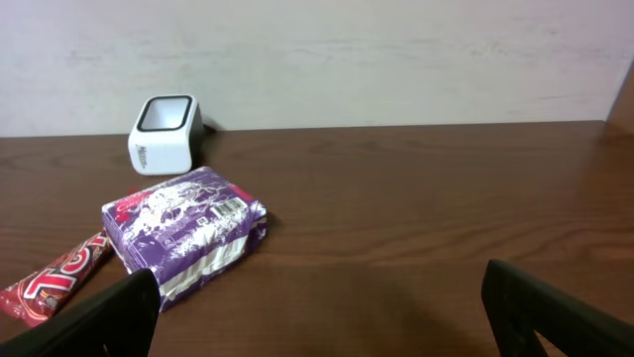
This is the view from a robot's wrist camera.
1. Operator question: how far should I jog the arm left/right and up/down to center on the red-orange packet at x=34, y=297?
Roughly 236 millimeters to the left and 132 millimeters down.
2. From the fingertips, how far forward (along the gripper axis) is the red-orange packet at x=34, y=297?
Around 128 millimeters forward.
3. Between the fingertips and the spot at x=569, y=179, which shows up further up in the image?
The spot at x=569, y=179 is further up in the image.
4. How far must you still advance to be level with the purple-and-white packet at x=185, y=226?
About 165 millimeters, forward only.
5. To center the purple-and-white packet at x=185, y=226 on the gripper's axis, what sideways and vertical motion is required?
Aligning the claw with the purple-and-white packet at x=185, y=226 in the end effector's frame takes 113 millimeters to the left and 85 millimeters down.
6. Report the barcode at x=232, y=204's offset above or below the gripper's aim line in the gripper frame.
For the arm to point straight at the barcode at x=232, y=204, its up/down shift in the tool frame is 82 millimeters down.
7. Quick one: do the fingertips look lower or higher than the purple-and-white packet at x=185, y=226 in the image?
In the image, the fingertips appear lower than the purple-and-white packet at x=185, y=226.
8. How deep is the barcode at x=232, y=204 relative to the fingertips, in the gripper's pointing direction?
Approximately 199 millimeters.
